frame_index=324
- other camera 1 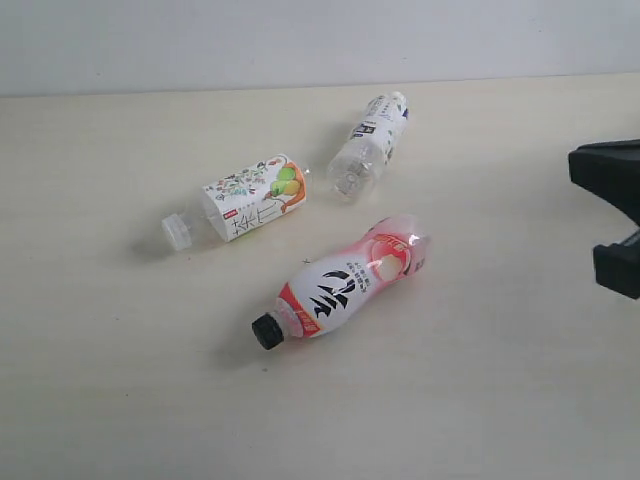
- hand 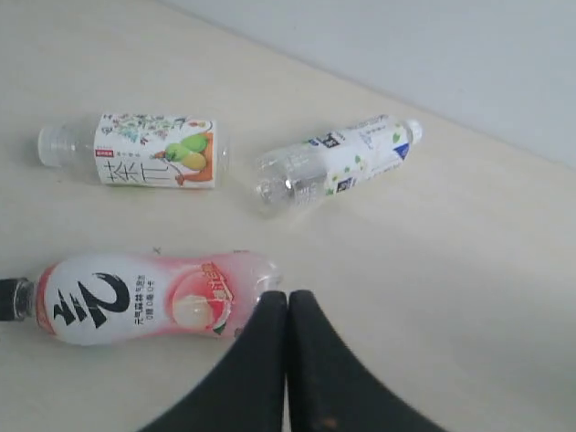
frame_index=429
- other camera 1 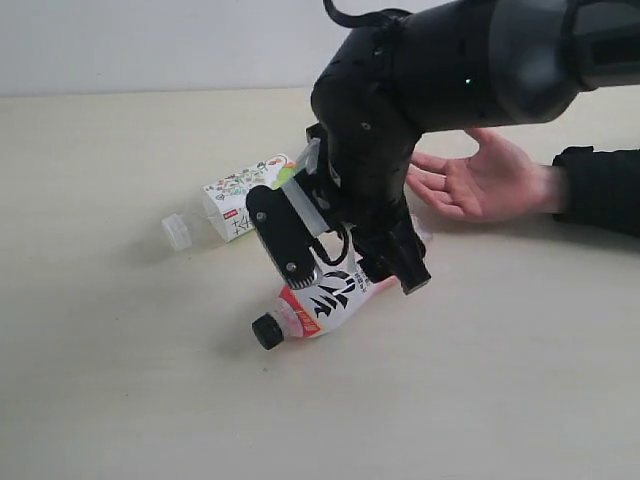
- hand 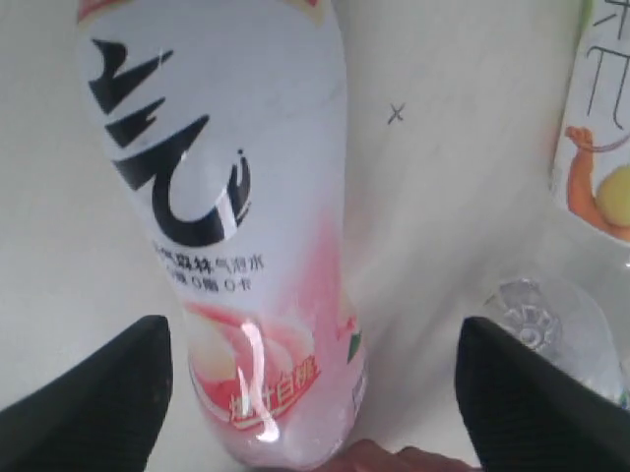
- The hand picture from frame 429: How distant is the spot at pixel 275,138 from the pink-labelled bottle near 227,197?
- 1.8 centimeters
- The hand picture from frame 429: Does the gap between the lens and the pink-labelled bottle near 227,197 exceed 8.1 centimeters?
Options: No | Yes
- Yes
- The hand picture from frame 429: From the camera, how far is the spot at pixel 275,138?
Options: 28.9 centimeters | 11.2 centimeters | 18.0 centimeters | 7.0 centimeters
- 11.2 centimeters
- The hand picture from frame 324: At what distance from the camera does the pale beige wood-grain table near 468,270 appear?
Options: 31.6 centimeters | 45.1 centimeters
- 45.1 centimeters
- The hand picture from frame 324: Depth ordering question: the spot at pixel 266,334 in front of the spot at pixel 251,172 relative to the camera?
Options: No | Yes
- Yes
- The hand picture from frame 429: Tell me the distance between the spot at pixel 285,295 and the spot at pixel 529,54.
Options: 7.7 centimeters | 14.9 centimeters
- 14.9 centimeters
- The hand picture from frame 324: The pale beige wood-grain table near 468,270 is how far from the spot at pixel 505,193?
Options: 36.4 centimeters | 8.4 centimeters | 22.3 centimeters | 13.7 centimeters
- 13.7 centimeters
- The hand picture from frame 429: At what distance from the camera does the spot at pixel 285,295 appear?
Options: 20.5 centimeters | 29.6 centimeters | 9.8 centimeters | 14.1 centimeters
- 14.1 centimeters
